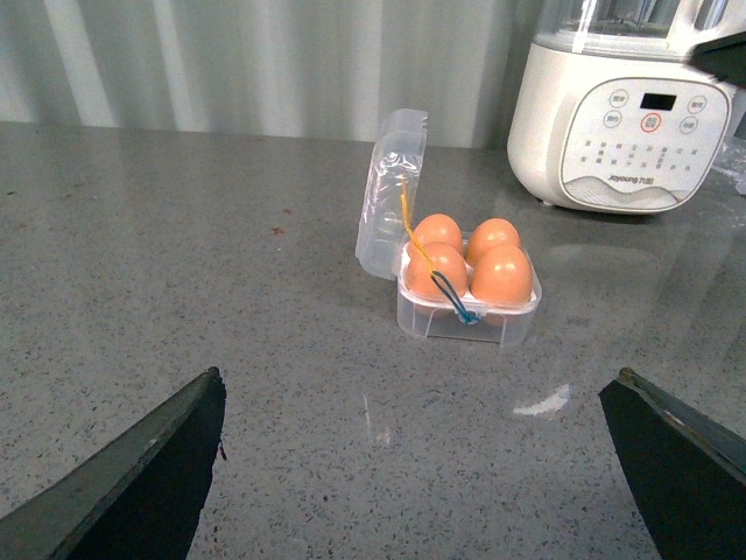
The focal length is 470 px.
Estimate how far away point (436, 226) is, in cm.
34.7
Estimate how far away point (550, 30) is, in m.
0.538
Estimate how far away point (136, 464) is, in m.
0.070
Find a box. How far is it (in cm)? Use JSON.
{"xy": [398, 156], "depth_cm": 27.4}
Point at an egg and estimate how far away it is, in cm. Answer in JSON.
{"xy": [495, 232], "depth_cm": 34.8}
